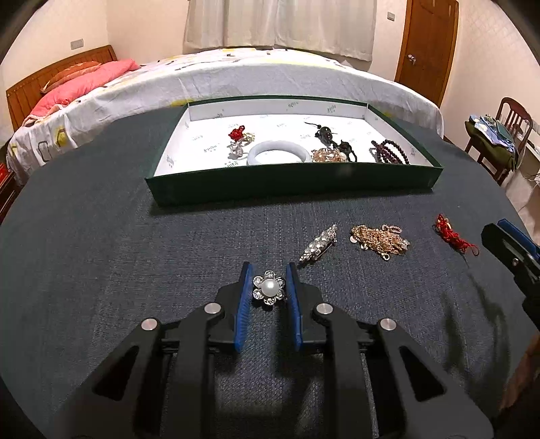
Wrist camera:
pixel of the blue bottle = No blue bottle in this image.
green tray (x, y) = (294, 186)
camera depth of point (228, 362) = 10 centimeters.
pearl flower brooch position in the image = (269, 288)
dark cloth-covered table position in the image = (101, 253)
